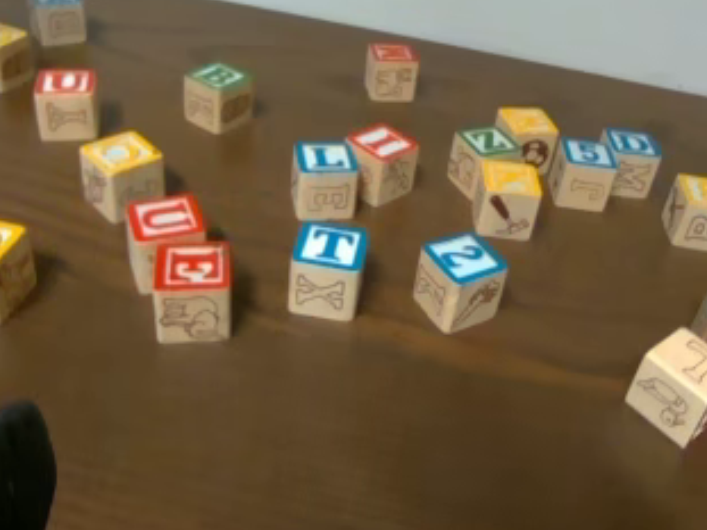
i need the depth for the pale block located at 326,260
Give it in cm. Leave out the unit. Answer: 31
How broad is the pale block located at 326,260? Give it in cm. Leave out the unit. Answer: 3
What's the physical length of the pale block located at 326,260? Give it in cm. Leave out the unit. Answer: 4
